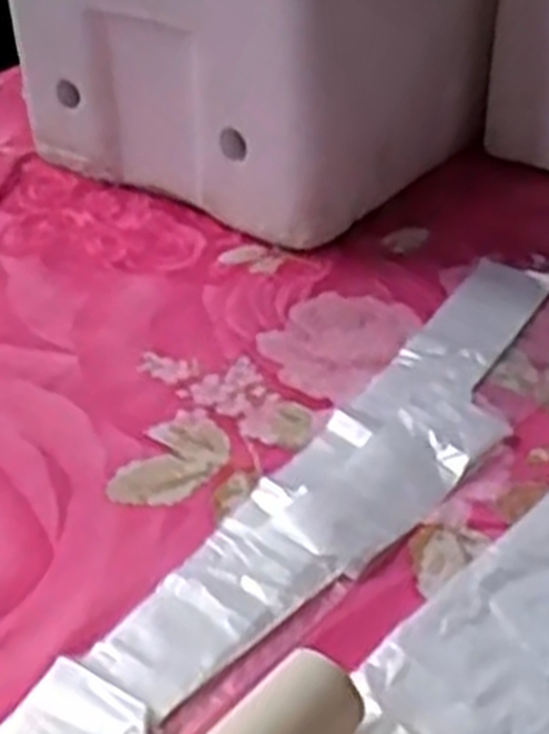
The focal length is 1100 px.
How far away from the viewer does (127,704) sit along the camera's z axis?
17.63 inches

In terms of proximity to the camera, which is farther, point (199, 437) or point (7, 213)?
point (7, 213)

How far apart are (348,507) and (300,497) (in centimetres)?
2.5

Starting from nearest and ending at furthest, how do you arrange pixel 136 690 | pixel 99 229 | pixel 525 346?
pixel 136 690 → pixel 525 346 → pixel 99 229

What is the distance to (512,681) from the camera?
471 millimetres

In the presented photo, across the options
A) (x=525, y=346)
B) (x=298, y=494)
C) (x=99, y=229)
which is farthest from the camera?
(x=99, y=229)

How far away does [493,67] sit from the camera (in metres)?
0.820

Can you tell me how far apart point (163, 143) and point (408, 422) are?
0.302 m

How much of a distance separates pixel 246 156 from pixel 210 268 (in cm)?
7.8

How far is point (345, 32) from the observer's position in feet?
2.330

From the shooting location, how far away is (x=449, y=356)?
656mm

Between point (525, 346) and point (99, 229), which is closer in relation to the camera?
point (525, 346)

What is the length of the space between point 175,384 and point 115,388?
36 millimetres

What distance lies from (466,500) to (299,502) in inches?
3.45

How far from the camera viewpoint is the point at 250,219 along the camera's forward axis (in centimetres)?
76.2

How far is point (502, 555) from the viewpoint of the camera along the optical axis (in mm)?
524

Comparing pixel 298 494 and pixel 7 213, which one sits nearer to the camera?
pixel 298 494

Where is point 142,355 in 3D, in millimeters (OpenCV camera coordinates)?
(-81, -7, 669)

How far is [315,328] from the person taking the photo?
689mm

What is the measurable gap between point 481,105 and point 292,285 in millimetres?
229

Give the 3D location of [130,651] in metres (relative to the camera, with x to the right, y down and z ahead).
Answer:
(-0.064, 0.127, 0.484)

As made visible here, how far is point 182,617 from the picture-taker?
19.64 inches

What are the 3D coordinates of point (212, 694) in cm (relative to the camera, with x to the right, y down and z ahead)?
(-2.7, 14.1, 46.8)
